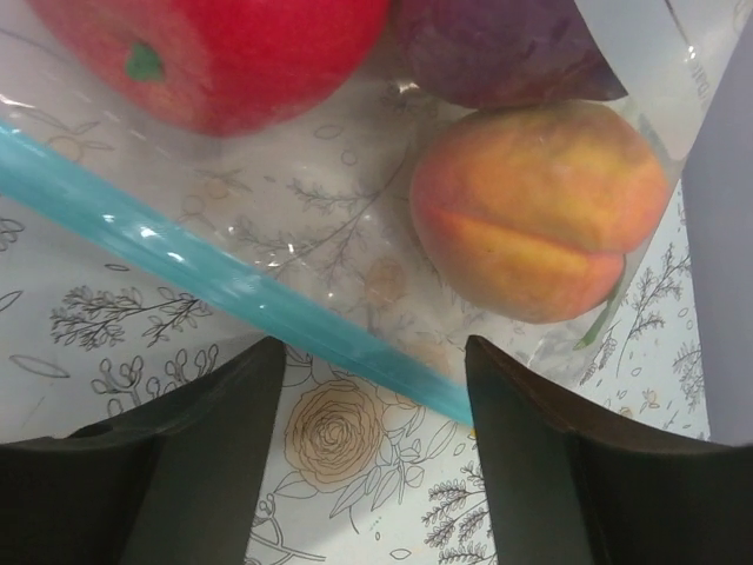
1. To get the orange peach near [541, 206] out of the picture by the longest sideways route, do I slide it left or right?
left
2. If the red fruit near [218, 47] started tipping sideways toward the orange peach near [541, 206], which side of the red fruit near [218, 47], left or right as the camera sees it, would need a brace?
right
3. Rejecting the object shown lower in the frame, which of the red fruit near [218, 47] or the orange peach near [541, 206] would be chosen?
the red fruit
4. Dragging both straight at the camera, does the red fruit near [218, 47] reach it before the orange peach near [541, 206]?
yes
